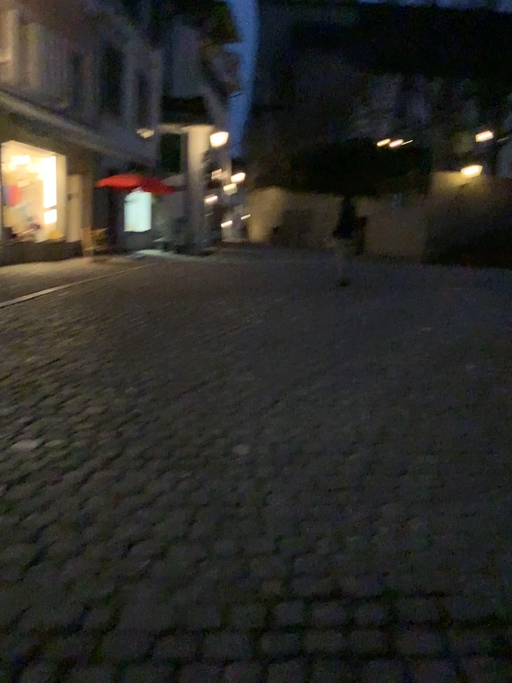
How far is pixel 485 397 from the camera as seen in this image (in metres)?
3.80

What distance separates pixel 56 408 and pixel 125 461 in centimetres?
104

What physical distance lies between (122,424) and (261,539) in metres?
1.47

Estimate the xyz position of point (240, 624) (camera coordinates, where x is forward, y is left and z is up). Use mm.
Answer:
(1772, 47, -908)

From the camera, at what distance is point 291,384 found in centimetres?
412

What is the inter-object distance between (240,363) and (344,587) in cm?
287

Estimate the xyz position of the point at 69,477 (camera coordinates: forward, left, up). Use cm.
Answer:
(275, 90, -70)

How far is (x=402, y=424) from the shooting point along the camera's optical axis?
3.35 meters

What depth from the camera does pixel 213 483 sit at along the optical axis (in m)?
2.67

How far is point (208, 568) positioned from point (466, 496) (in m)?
1.22

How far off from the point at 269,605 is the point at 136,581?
48 centimetres

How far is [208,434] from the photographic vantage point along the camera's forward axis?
3230 mm

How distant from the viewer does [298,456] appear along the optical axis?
9.62 ft

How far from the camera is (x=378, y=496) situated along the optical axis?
2.52m

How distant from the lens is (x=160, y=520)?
236 cm

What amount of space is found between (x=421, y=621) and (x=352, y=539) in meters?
0.47

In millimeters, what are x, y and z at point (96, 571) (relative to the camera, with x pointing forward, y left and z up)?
(2039, 572, -853)

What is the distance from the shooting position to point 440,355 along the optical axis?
4918 mm
